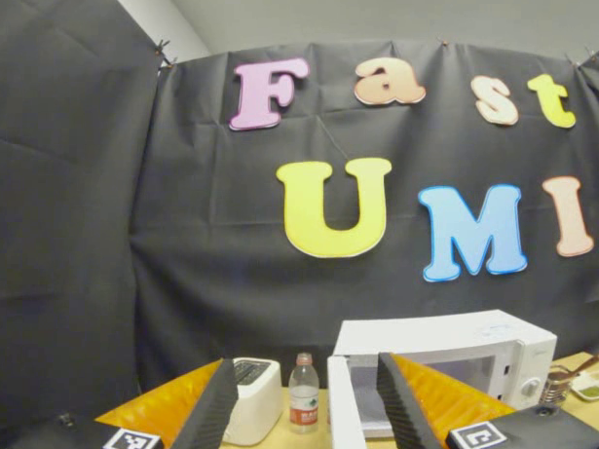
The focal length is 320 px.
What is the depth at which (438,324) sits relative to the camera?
2.086 ft

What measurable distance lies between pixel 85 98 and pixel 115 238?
20.43 inches

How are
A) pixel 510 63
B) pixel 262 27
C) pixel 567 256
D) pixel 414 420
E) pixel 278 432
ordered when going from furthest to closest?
pixel 262 27
pixel 510 63
pixel 567 256
pixel 278 432
pixel 414 420

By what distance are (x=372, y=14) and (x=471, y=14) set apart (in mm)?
888

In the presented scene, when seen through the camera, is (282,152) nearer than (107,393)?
No

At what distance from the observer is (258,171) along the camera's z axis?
38.98 inches

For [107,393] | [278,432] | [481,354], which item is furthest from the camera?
[107,393]

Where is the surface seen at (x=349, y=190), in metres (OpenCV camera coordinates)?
(0.153, -0.119, 0.942)

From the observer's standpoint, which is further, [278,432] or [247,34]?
[247,34]

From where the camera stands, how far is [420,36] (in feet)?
7.101

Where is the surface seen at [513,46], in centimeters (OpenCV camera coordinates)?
(199.6, -187.7, 191.3)

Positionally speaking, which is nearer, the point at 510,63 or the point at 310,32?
the point at 510,63

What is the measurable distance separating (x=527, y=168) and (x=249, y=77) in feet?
3.757

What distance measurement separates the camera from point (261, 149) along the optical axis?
101.6cm

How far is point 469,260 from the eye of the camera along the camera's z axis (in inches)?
33.02

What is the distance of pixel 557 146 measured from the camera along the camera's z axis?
0.869 meters

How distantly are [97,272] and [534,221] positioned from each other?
4.523 ft

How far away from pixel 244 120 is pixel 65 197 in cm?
68.9

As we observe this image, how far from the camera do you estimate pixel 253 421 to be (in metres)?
0.502

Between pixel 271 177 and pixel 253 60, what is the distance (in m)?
0.681

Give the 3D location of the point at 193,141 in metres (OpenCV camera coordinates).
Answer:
(-0.384, -0.337, 1.040)

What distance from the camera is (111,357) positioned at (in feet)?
2.376

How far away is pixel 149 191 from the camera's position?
0.976 meters
